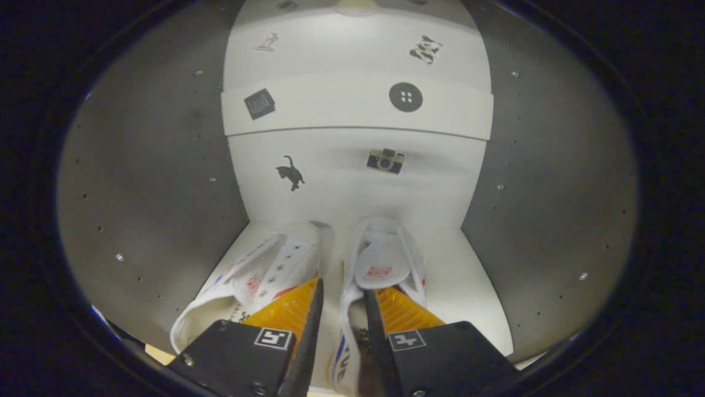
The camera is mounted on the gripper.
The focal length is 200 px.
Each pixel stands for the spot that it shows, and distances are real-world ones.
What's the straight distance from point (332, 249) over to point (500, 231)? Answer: 21.2 centimeters
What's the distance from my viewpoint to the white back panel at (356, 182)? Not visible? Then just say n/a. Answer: 24.4 centimeters
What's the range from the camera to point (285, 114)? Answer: 20.1 centimeters
